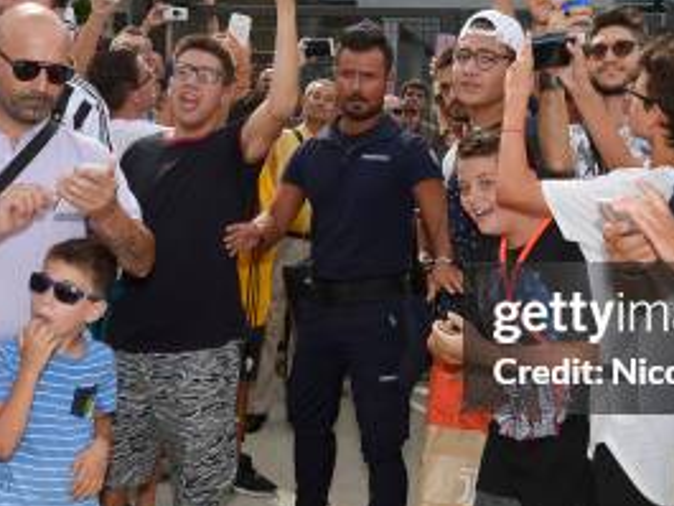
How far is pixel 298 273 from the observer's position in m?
5.22

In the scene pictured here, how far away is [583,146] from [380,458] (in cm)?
163

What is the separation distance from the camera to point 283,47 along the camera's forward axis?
365 centimetres

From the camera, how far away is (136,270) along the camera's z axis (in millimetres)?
2994

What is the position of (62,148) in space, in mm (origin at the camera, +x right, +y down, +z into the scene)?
(-803, -306, 2868)

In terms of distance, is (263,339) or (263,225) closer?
(263,225)

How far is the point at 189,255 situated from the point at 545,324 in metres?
1.61

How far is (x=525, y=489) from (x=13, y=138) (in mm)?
1768

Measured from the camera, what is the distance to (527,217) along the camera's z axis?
2907 mm

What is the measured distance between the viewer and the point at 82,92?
330cm

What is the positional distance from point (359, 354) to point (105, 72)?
1732mm

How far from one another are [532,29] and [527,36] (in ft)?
0.54

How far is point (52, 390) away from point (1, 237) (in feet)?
1.43

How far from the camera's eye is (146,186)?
3880 mm

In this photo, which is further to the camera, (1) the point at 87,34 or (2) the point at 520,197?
(1) the point at 87,34

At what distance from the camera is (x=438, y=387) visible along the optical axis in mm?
3370

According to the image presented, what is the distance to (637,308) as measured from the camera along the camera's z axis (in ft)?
8.28

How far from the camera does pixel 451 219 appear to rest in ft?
13.2

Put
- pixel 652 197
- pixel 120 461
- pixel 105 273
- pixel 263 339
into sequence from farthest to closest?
pixel 263 339
pixel 120 461
pixel 105 273
pixel 652 197

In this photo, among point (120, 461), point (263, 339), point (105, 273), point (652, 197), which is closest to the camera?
point (652, 197)

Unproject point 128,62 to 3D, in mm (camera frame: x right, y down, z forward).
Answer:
(-962, -880, 4493)

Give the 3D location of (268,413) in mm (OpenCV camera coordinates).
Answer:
(-443, 1019, 6460)

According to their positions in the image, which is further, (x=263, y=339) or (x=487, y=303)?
(x=263, y=339)
